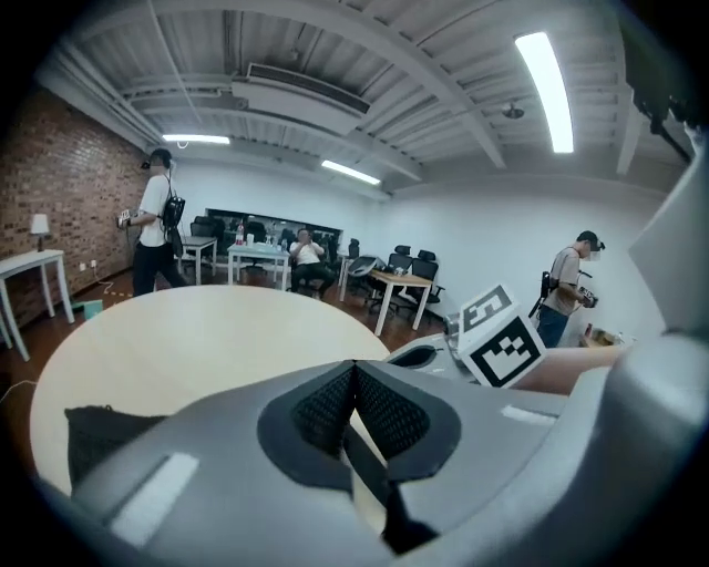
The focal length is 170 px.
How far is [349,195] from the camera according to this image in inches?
171.34

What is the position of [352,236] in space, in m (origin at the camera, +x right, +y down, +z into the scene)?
(-0.099, -1.304, 4.807)

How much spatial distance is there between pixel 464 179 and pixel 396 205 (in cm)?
180.5

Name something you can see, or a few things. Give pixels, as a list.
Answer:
- bag (101,436)

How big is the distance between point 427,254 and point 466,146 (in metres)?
1.978

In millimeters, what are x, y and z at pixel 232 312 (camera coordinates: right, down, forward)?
(-449, 117, 518)

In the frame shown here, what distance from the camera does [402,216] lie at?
3760 mm

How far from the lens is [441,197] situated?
2864 mm

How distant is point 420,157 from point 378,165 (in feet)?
3.502

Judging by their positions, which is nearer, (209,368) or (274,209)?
(209,368)

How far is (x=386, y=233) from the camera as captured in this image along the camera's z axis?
13.962ft

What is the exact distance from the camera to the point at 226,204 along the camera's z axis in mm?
3109

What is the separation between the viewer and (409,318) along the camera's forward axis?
276.5 centimetres

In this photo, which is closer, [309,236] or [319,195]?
[309,236]

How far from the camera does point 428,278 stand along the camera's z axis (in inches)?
116.97

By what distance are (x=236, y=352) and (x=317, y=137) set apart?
3758 millimetres

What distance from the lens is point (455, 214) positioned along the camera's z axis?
2.645 m

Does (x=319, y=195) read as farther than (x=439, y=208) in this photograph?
Yes
